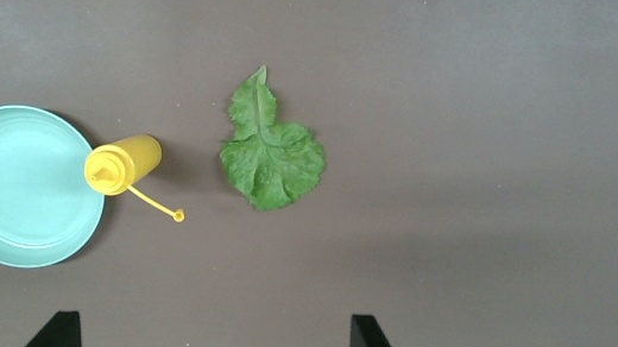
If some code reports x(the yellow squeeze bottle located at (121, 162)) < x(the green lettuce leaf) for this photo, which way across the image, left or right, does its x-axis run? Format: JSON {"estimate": "right"}
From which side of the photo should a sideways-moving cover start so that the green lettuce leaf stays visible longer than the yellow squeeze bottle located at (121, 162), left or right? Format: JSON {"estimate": "left"}
